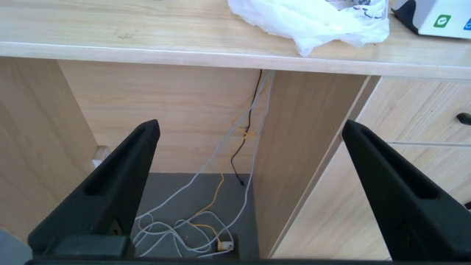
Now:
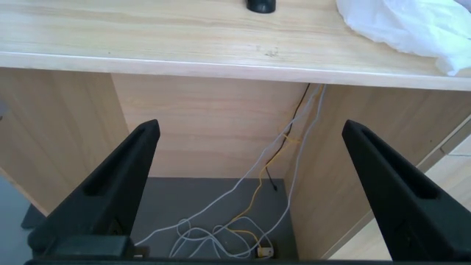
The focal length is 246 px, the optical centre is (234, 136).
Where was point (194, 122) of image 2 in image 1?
[152, 116]
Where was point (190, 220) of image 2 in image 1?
[151, 214]
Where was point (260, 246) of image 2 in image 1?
[219, 240]
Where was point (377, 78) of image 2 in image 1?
[216, 57]
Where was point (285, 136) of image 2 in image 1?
[246, 130]
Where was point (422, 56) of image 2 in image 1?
[287, 37]
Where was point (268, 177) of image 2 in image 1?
[234, 172]
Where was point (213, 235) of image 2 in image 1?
[174, 229]
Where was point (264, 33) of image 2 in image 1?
[130, 16]
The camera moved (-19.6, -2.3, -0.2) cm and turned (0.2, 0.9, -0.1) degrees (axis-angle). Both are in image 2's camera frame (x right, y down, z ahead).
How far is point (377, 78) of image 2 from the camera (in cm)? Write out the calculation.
In image 1: (216, 57)
Lens distortion: small
With the camera's turn undone = (216, 57) rotated by (-0.2, -0.9, 0.1) degrees = (212, 58)
Parallax in x = 212 - 377 = -165 px
Pixels from centre = 212 - 234 = -22 px
Depth = (focal length * move right - pixels from centre * move ahead) / parallax = (246 * (-19.6) - (-22) * (-0.2)) / (-165) = (-4821.6 - 4.4) / (-165) = -4826 / (-165) = 29.2 cm
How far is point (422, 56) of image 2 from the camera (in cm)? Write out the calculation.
In image 1: (287, 37)
Lens distortion: small
With the camera's turn undone = (287, 37) rotated by (-0.2, -0.9, 0.1) degrees = (283, 38)
Parallax in x = 283 - 422 = -139 px
Pixels from centre = 283 - 234 = 49 px
Depth = (focal length * move right - pixels from centre * move ahead) / parallax = (246 * (-19.6) - 49 * (-0.2)) / (-139) = (-4821.6 - (-9.8)) / (-139) = -4811.8 / (-139) = 34.6 cm
